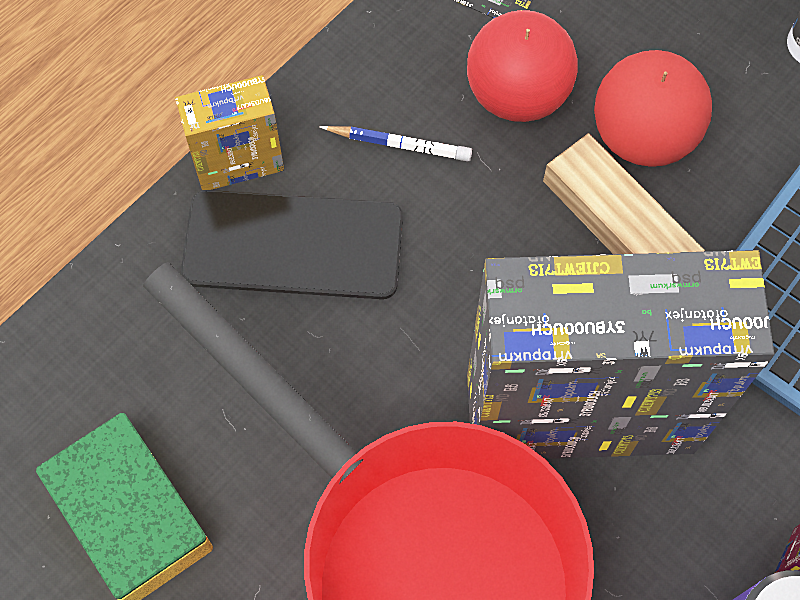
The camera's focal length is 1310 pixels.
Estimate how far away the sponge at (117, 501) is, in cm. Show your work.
Actual span ≈ 10.8 cm
Endpoints: (77, 441), (169, 579)
Span in the image = √((169 - 77)² + (579 - 441)²) = 166 px
Depth = focal length · actual span / span in the image = 1310 · 10.8 / 166 = 85.2 cm
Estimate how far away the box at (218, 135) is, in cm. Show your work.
Actual span ≈ 6.1 cm
Endpoints: (188, 144), (275, 121)
Span in the image = √((275 - 188)² + (144 - 121)²) = 90 px
Depth = focal length · actual span / span in the image = 1310 · 6.1 / 90 = 88.8 cm
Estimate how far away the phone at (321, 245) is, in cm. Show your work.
Actual span ≈ 15.4 cm
Endpoints: (186, 237), (399, 251)
Span in the image = √((399 - 186)² + (251 - 237)²) = 213 px
Depth = focal length · actual span / span in the image = 1310 · 15.4 / 213 = 94.7 cm
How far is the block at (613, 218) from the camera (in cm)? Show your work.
Actual span ≈ 4.8 cm
Endpoints: (596, 236), (644, 189)
Span in the image = √((644 - 596)² + (236 - 189)²) = 67 px
Depth = focal length · actual span / span in the image = 1310 · 4.8 / 67 = 93.9 cm
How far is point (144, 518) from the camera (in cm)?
83.4
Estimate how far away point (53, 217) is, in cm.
167.5
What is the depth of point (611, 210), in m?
0.925
